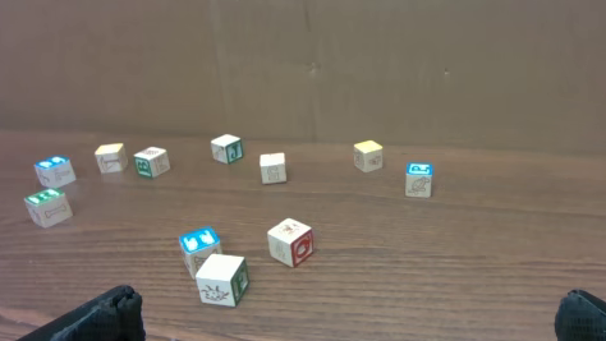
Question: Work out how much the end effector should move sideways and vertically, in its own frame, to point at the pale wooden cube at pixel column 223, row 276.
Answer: Left 11.1 cm / down 15.4 cm

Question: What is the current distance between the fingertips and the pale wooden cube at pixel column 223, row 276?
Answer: Roughly 26.9 cm

